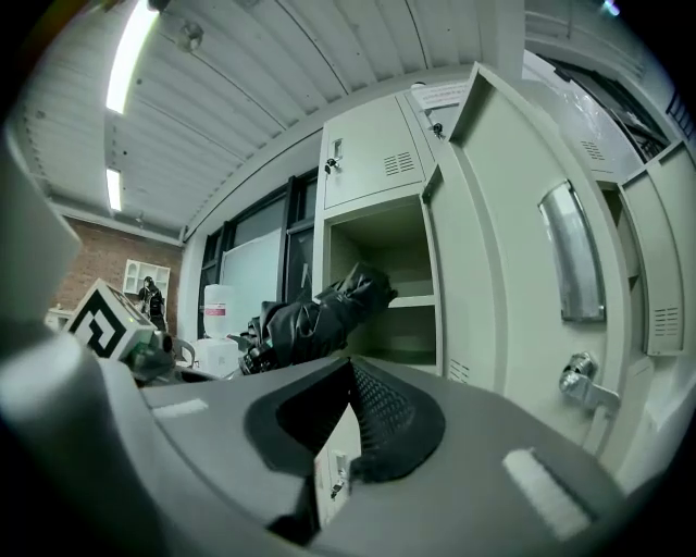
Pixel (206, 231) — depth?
roughly 108.6 inches

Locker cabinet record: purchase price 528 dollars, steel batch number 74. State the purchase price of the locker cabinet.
528 dollars

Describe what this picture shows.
A fisheye view of a room with pale metal lockers, some with their doors open, and a black wrinkled item in front of an open compartment.

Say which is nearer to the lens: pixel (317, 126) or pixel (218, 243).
pixel (317, 126)

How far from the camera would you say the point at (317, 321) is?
roughly 6.6 inches

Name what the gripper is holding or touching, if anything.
Unclear; possibly the black wrinkled item

